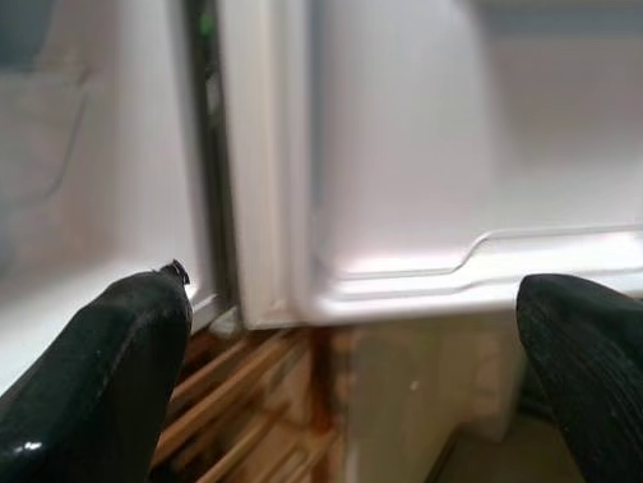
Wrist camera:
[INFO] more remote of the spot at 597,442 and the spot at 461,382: The spot at 461,382
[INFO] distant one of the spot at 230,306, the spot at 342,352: The spot at 342,352
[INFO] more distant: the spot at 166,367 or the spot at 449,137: The spot at 449,137
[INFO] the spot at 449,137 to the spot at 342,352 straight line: 10.6 inches
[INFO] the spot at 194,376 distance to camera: 15.9 inches
